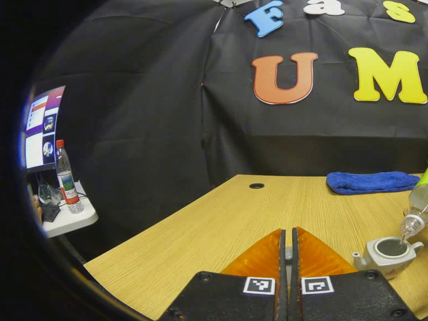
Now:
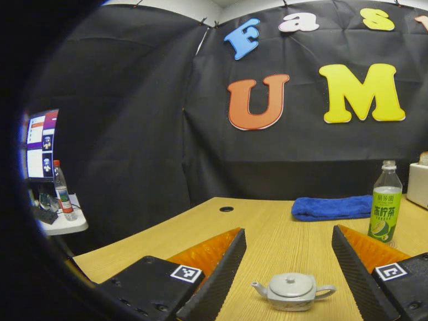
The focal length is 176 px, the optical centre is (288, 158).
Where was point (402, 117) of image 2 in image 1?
[425, 100]
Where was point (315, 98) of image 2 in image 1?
[344, 76]
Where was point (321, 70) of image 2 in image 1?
[351, 52]
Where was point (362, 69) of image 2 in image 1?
[388, 54]
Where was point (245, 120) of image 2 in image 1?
[273, 94]
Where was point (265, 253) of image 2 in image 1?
[322, 225]
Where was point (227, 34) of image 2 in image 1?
[247, 13]
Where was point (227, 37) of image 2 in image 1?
[247, 16]
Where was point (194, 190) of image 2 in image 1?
[213, 168]
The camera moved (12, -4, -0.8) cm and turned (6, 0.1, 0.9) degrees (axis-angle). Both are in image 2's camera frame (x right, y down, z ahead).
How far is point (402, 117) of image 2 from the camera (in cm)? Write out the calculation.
In image 1: (425, 100)
Lens distortion: too large to triangulate
Depth ≈ 58.2 cm
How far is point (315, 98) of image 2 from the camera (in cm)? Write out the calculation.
In image 1: (344, 76)
Lens distortion: too large to triangulate
Depth ≈ 68.8 cm
